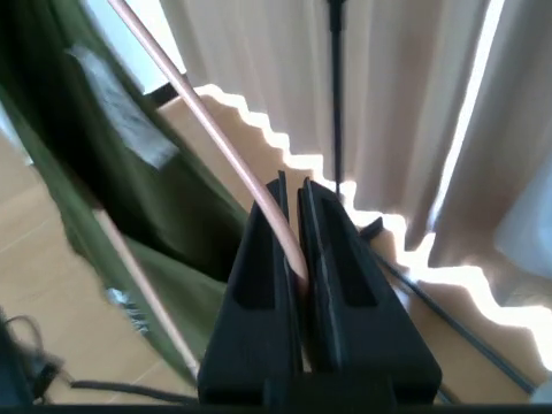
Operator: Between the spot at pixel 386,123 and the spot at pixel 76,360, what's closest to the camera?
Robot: the spot at pixel 386,123
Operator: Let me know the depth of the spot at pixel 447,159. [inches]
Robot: 31.9 in
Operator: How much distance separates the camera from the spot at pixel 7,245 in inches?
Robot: 60.4 in
